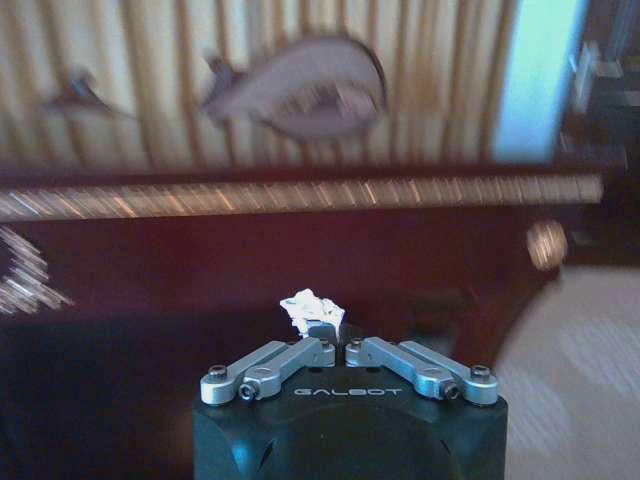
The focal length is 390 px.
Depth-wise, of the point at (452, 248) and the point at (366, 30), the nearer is the point at (452, 248).
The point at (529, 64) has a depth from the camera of 191 centimetres.
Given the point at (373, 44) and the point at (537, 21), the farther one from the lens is the point at (373, 44).
